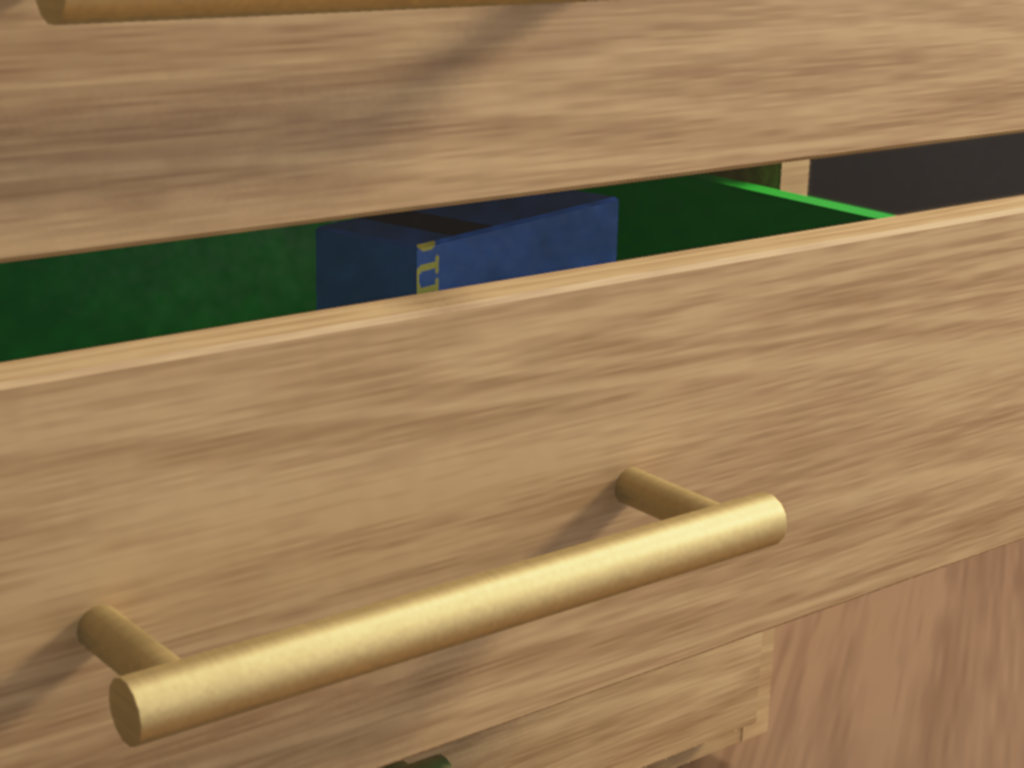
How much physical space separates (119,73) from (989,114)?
234mm

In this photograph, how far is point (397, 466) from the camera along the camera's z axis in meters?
0.33

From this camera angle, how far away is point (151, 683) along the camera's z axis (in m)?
0.26

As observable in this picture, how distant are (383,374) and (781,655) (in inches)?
15.26

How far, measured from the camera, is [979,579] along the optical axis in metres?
0.74

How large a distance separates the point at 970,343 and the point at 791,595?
0.08 meters

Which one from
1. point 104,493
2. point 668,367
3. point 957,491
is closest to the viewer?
point 104,493

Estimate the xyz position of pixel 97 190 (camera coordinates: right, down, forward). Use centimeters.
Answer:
(-6.8, -3.2, 28.8)

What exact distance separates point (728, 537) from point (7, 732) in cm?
13.6

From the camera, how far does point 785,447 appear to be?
15.47 inches

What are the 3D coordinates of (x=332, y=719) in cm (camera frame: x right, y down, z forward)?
(-3.4, 6.3, 33.0)

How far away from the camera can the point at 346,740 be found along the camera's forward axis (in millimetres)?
333

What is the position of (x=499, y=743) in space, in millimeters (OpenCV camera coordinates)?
(-4, 106, 512)

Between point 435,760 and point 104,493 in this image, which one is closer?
point 104,493

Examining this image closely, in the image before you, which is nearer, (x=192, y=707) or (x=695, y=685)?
(x=192, y=707)

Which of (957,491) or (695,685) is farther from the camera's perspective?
(695,685)

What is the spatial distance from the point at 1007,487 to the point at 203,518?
0.777 feet

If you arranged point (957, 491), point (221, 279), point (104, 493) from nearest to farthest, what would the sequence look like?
point (104, 493) → point (957, 491) → point (221, 279)

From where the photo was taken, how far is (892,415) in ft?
1.36

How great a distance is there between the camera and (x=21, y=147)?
0.912 feet

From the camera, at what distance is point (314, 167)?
1.027 feet

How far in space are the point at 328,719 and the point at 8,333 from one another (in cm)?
21.0

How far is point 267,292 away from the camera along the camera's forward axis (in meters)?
0.54
